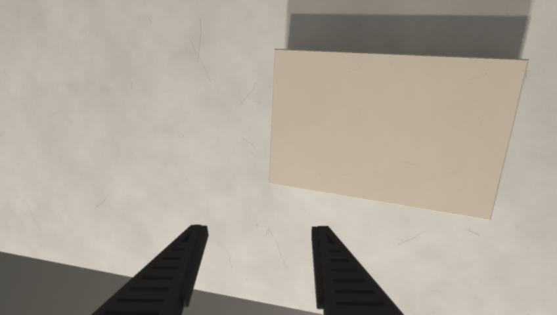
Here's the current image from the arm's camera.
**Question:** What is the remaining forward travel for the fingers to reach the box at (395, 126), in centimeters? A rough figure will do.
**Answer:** 14 centimeters

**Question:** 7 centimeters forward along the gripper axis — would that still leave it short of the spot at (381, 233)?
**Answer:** Yes

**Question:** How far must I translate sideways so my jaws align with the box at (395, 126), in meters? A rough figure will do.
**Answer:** Right by 0.09 meters

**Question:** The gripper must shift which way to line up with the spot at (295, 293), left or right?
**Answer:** Right

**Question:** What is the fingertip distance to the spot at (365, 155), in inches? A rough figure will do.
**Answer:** 7 inches

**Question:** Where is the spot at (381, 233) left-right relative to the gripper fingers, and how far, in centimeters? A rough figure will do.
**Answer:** Right by 9 centimeters

